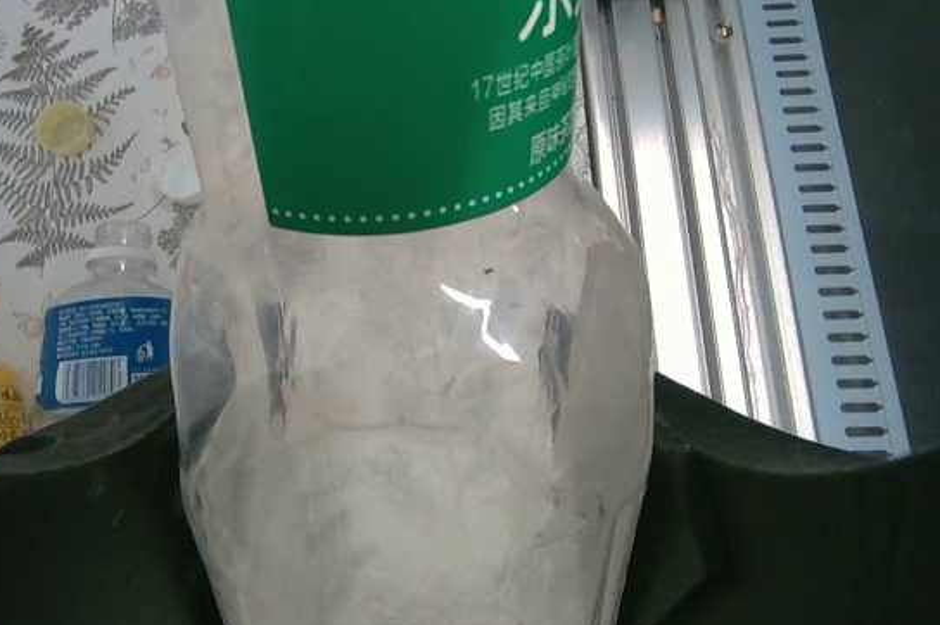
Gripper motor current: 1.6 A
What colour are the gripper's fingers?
Black
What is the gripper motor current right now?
1.6 A
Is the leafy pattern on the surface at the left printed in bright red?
No, the leafy pattern is printed in grey on a white background.
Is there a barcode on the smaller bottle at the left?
Yes, there is a barcode on its label.
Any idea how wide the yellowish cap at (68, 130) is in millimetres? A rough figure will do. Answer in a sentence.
Width-wise, the yellowish cap at (68, 130) comes in at 33 millimetres.
